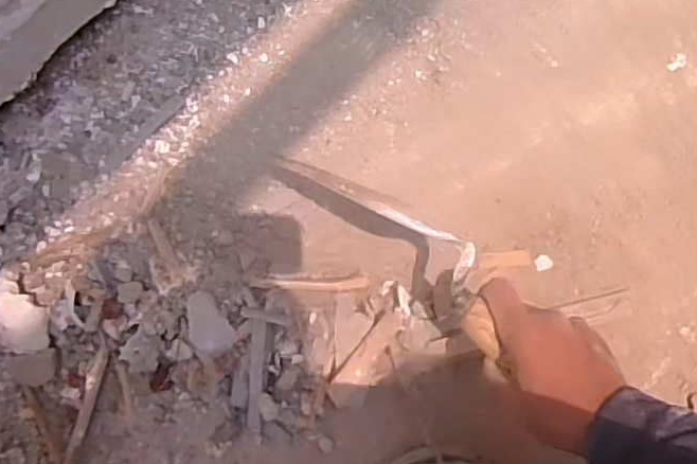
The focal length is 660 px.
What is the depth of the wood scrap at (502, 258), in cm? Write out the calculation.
Opposite edges: (479, 259), (532, 259)
Real span ≈ 4.8 cm
Span in the image = 532 - 479 = 53 px
Depth = focal length × real span / span in the image = 660 × 4.8 / 53 = 59.8 cm
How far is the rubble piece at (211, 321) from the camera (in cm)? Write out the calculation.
Opposite edges: (205, 291), (205, 359)
Real span ≈ 5.5 cm
Span in the image = 359 - 291 = 68 px
Depth = focal length × real span / span in the image = 660 × 5.5 / 68 = 53.4 cm
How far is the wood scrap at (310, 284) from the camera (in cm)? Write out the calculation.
Opposite edges: (250, 285), (370, 284)
Real span ≈ 9.9 cm
Span in the image = √((370 - 250)² + (285 - 284)²) = 120 px
Depth = focal length × real span / span in the image = 660 × 9.9 / 120 = 54.5 cm
